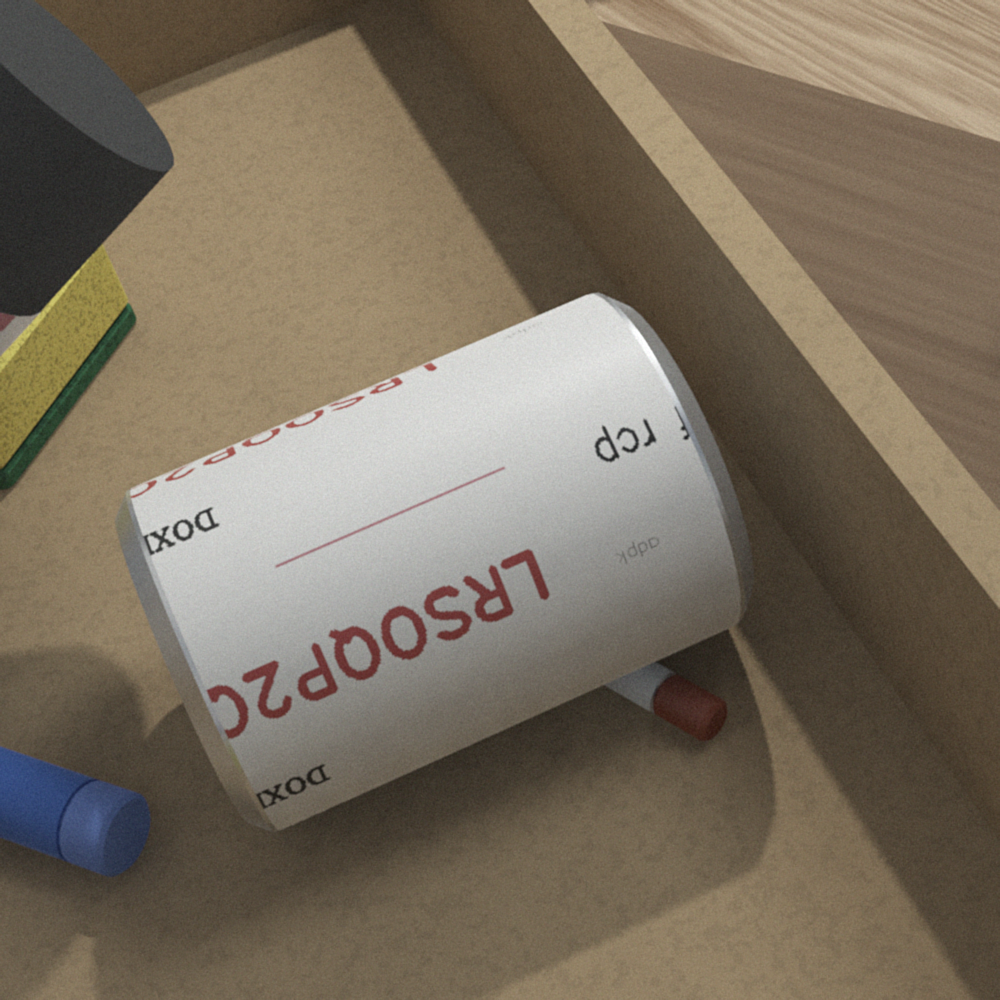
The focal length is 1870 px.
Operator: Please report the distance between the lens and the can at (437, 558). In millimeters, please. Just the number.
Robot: 341
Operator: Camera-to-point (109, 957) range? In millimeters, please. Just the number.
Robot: 376
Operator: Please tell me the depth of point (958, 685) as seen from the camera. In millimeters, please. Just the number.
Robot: 341
